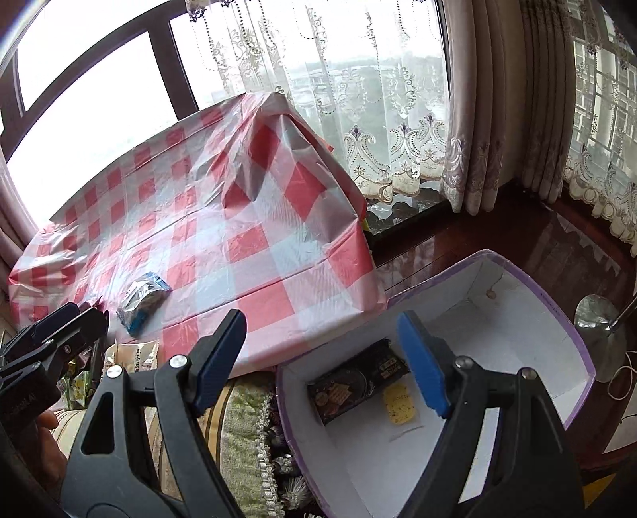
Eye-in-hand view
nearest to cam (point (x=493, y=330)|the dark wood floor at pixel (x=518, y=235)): Point (x=493, y=330).
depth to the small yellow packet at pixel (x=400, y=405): 0.251 metres.
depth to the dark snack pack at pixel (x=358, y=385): 0.274 metres.
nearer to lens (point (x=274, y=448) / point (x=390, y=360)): Point (x=274, y=448).
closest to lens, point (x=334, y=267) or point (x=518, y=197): Point (x=334, y=267).
